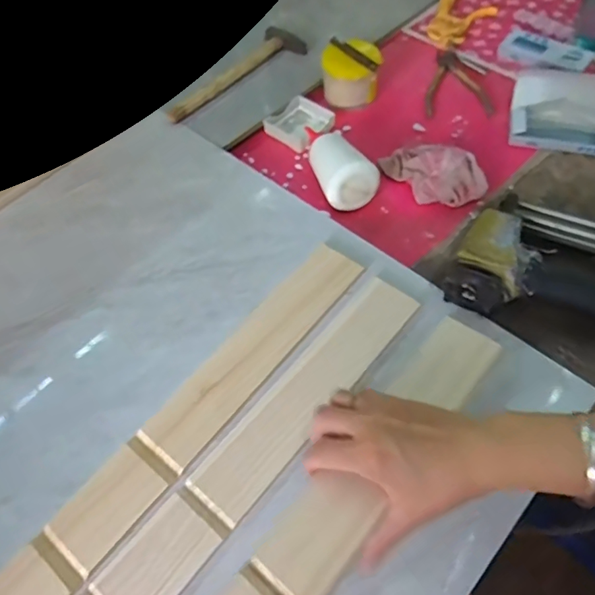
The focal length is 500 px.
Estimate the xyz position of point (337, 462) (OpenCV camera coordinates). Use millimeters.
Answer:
(30, 123, 374)

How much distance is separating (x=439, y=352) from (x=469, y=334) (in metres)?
0.04

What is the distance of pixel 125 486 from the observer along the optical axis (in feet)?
1.38

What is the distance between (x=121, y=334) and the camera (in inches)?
20.07

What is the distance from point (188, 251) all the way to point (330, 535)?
33.4 cm

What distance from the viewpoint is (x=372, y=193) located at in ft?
1.97

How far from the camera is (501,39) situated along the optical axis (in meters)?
0.78

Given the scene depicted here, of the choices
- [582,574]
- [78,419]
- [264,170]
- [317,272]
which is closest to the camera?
[78,419]

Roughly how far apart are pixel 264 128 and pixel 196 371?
0.38 meters

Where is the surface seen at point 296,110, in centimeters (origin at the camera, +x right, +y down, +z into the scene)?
(-0.1, -27.0, 72.6)

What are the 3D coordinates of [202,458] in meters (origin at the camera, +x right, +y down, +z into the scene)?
(-0.082, 0.138, 0.430)

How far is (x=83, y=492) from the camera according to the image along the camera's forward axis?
422mm

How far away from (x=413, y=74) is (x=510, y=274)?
16.53 inches

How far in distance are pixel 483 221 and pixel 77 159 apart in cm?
50.4

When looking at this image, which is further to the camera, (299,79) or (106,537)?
(299,79)

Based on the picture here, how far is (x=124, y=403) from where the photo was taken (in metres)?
0.47

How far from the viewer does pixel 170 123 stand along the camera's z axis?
2.241ft

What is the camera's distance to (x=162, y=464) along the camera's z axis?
1.405 feet

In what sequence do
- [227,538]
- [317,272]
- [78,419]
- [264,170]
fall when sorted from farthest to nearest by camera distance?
1. [264,170]
2. [317,272]
3. [78,419]
4. [227,538]

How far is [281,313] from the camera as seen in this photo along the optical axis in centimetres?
51.2

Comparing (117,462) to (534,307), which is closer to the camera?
(117,462)

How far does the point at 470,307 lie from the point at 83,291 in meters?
0.41

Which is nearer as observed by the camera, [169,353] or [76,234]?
[169,353]
